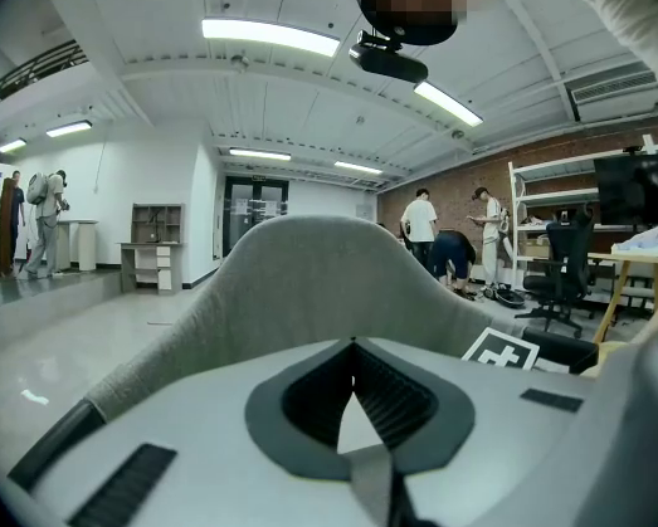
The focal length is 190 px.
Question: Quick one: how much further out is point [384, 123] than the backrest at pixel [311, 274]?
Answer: ~242 cm.

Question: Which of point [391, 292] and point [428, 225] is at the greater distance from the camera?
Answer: Point [428, 225].

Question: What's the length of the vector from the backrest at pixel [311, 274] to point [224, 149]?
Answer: ~479 cm.

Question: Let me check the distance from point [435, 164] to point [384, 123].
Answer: ~187 cm.

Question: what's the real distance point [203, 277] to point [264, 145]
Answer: ~291 cm.

